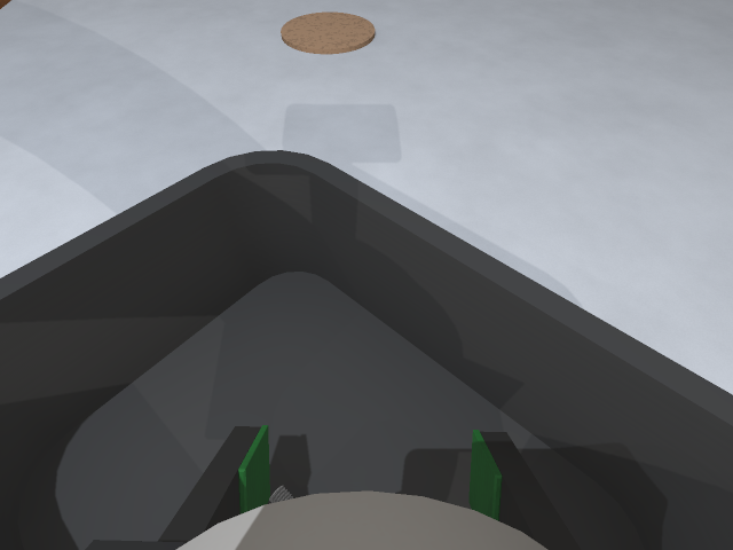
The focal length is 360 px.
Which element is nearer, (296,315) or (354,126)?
(296,315)

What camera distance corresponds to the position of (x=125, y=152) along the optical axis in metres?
0.24

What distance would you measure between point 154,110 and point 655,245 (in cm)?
34.4

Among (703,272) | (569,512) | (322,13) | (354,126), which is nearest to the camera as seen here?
(569,512)

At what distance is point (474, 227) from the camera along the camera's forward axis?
0.20 meters

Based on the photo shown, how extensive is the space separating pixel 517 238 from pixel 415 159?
0.09 metres

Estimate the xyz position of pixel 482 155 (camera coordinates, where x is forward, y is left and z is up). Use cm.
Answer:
(24.5, -7.8, 8.0)

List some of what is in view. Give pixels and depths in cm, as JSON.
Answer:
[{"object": "coaster", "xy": [328, 32], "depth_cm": 35.5}, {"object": "bin", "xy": [330, 369], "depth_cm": 15.1}]

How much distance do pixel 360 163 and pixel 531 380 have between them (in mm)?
172

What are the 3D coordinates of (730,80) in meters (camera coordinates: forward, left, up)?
(0.310, -0.310, 0.165)

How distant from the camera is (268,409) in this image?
5.54 inches

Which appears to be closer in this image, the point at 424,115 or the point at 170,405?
the point at 170,405

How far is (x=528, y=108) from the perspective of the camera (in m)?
0.28

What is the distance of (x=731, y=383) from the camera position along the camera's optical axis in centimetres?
15.2

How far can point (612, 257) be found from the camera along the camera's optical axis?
0.19 m

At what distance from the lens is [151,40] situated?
350 mm

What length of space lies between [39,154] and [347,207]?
247mm

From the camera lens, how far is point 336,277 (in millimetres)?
169
